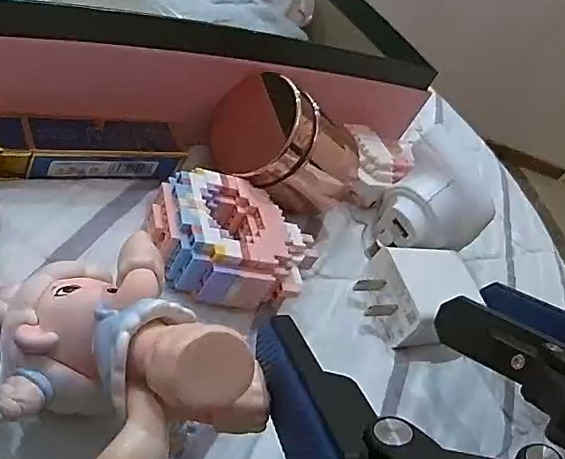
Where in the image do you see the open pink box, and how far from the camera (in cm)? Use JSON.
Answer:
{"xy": [101, 83], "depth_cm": 18.6}

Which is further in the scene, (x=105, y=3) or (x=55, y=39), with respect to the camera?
(x=105, y=3)

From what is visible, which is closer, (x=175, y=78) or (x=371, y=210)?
(x=175, y=78)

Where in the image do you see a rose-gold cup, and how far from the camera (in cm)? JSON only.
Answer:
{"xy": [290, 145], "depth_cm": 20.4}

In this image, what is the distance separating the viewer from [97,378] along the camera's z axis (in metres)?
0.110

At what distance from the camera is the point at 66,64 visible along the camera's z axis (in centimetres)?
17.2

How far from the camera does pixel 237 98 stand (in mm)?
223

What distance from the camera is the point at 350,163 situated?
0.241 metres

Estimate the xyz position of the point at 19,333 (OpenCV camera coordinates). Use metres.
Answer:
(-0.056, 0.024, 0.108)

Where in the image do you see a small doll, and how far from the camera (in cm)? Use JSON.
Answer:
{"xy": [119, 365], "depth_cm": 10.0}

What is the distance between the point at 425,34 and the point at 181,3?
73.90 inches

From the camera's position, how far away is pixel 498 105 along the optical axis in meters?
2.372

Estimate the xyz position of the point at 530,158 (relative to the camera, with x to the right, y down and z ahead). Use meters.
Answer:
(1.389, -0.344, 2.748)

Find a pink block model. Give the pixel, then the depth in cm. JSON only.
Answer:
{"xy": [224, 242], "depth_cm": 17.4}

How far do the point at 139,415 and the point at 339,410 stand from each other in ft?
0.121

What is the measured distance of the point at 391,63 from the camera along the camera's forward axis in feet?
0.886

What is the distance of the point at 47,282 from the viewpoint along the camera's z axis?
0.119 meters

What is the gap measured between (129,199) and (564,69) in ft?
8.933

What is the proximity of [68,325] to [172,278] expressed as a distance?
68mm

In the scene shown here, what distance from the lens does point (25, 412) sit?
102mm

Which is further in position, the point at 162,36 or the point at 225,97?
the point at 225,97
